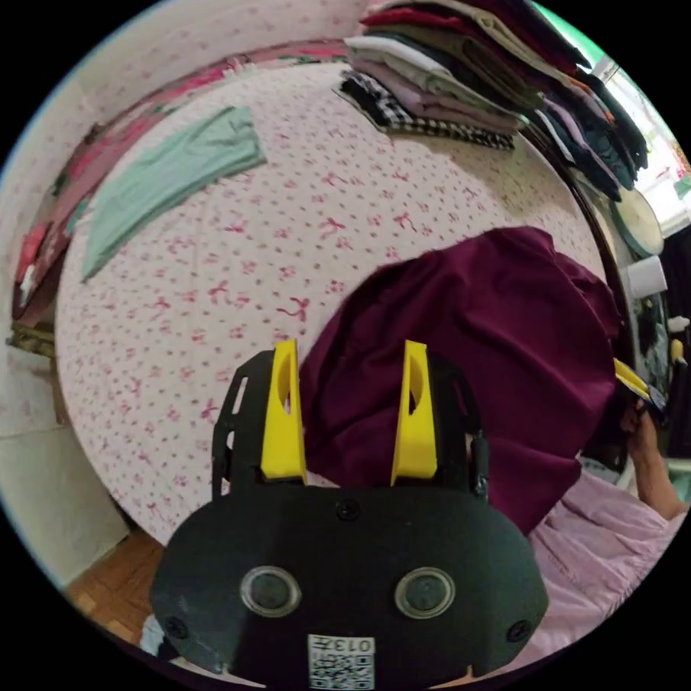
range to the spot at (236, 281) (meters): 0.192
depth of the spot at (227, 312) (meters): 0.188
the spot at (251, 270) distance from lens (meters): 0.194
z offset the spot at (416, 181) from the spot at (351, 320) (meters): 0.031
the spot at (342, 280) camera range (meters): 0.198
